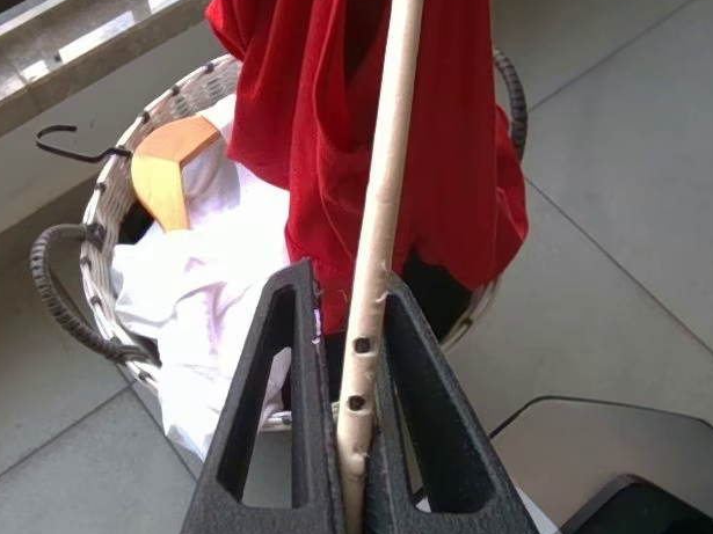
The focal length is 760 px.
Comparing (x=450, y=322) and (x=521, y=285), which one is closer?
(x=450, y=322)

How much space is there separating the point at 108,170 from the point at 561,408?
0.458 metres

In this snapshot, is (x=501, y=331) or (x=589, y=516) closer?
(x=589, y=516)

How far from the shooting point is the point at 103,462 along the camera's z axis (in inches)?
34.67

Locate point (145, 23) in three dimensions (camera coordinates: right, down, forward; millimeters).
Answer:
(-234, -269, 834)

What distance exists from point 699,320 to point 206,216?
0.671 m

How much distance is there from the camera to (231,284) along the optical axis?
0.620 metres

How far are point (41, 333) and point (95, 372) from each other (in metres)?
0.095

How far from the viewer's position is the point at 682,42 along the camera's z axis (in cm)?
120.7

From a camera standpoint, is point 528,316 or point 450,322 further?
point 528,316

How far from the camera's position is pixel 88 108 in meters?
0.871

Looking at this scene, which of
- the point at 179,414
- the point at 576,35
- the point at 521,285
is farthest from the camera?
the point at 576,35

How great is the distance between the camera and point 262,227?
655 millimetres

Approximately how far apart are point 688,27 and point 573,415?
784mm

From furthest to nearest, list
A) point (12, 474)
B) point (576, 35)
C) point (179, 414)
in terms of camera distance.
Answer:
point (576, 35), point (12, 474), point (179, 414)

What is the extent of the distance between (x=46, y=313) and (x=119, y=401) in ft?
0.532

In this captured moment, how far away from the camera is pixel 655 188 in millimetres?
1090

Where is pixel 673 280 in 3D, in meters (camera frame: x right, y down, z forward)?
(0.403, 0.020, 1.029)

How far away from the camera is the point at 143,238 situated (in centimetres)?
68.5

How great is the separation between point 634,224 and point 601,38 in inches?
12.50

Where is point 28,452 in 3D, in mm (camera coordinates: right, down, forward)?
(-403, 227, 880)

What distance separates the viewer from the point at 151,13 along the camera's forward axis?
839 millimetres

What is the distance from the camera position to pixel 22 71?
31.27 inches
